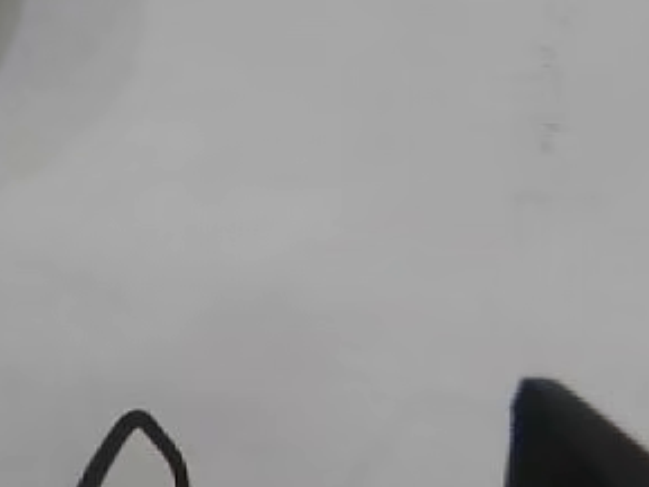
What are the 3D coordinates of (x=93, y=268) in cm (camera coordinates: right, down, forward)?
(-6.4, 0.7, 31.7)

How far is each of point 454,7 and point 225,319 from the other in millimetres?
151

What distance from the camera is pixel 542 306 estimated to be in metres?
0.330

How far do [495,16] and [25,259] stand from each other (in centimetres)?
18.3

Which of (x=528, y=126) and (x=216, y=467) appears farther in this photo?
(x=528, y=126)

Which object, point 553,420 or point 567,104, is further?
point 567,104

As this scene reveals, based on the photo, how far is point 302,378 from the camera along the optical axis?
30.6cm

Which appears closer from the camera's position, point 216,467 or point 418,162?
point 216,467

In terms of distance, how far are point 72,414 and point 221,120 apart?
0.109 metres

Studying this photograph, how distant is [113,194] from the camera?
33.3 centimetres

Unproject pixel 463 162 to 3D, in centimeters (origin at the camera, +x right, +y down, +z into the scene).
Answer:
(4.2, -2.5, 35.7)

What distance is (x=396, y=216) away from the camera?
34.2cm

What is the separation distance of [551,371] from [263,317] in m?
0.077

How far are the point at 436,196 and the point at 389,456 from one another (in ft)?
0.282

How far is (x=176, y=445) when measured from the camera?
0.933 ft

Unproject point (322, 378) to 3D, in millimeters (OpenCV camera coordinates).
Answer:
(-1, 35, 307)

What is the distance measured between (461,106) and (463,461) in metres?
0.122

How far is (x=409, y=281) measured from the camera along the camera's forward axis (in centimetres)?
32.8

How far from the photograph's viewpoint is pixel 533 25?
0.397m

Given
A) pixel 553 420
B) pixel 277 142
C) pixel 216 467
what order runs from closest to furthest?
pixel 553 420, pixel 216 467, pixel 277 142

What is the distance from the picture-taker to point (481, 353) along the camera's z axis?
1.043 ft

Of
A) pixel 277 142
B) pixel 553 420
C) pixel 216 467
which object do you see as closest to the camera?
pixel 553 420

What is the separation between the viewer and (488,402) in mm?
309
